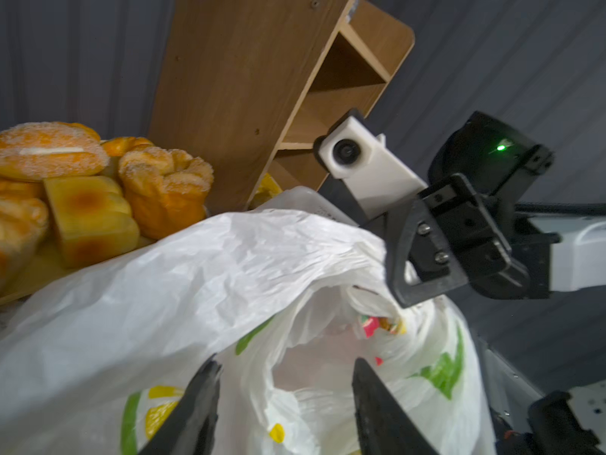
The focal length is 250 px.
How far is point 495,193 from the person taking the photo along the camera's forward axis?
0.784 ft

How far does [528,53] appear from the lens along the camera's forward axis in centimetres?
49.8

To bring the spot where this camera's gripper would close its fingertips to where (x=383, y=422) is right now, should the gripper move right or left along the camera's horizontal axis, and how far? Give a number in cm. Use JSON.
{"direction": "right", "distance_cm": 2.8}

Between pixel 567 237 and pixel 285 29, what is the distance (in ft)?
1.151

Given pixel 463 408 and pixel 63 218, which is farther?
pixel 63 218

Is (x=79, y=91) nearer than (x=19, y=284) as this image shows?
No

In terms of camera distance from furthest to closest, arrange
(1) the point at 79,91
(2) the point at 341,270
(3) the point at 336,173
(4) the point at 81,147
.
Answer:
(1) the point at 79,91, (4) the point at 81,147, (3) the point at 336,173, (2) the point at 341,270

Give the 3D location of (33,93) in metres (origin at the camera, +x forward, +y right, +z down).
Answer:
(0.311, -0.357, -0.165)

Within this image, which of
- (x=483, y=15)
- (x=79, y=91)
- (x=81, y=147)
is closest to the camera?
(x=81, y=147)

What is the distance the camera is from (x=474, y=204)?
0.189 m

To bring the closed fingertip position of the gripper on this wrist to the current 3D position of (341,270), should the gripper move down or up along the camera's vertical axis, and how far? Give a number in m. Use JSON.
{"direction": "up", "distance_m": 0.030}

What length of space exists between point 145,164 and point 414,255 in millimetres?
311

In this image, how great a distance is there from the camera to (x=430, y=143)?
602 mm

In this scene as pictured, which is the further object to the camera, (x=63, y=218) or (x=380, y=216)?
(x=63, y=218)

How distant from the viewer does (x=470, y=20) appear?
519 mm

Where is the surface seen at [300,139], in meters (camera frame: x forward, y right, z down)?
(0.432, -0.006, -0.138)

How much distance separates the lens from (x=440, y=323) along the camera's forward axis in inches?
6.49

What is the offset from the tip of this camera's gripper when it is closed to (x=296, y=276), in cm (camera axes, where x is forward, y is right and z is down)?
(2.7, 0.4, -3.0)

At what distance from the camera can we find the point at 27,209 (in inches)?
9.38

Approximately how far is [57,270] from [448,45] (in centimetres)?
73.9

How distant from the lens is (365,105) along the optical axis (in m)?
0.582

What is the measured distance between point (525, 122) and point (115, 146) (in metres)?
0.748

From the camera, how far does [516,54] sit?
50.5cm

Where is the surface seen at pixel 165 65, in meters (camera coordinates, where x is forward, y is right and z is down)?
(0.417, -0.235, -0.258)

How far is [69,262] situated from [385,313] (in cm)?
31.2

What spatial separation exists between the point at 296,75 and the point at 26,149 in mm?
307

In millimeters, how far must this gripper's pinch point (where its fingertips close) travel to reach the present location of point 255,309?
27
